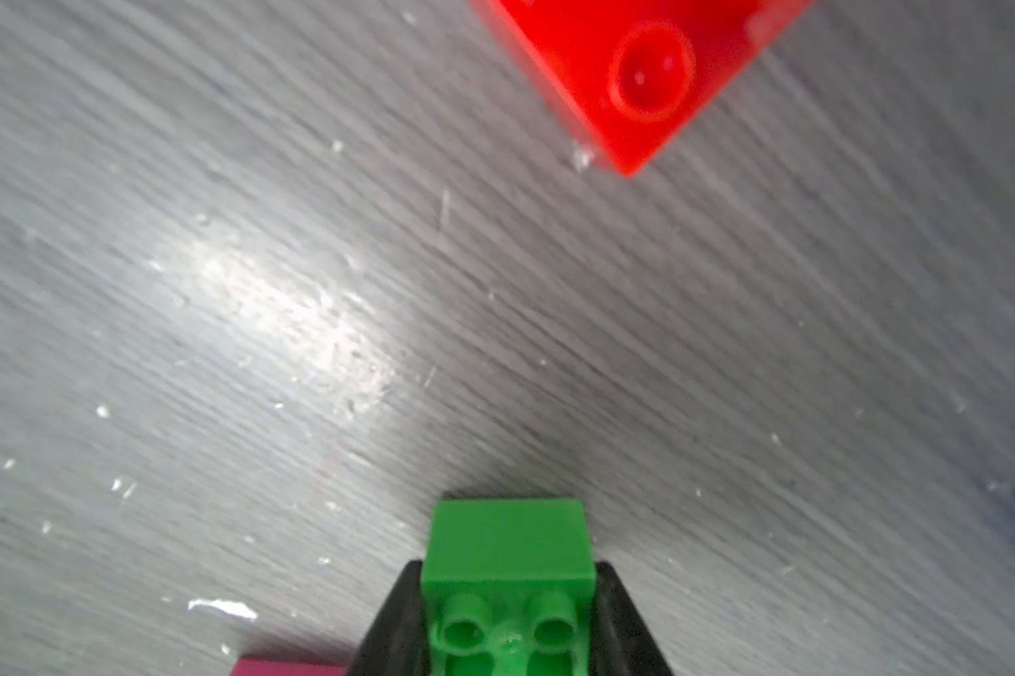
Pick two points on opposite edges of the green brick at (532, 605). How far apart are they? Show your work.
Physical span ~ 2.9 cm
Edge pixels: (425, 606), (591, 605)
Span in pixels = sqrt((591 - 425)**2 + (606 - 605)**2) = 166 px
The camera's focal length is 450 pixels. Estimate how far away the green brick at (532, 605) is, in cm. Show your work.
Distance = focal length * physical span / span in pixels = 450 * 2.9 / 166 = 7.9 cm
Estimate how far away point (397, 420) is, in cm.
8.9
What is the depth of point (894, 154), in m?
0.073
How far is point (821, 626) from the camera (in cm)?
11.1
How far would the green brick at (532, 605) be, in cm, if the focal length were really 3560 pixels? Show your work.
Distance = focal length * physical span / span in pixels = 3560 * 2.9 / 166 = 62.2 cm
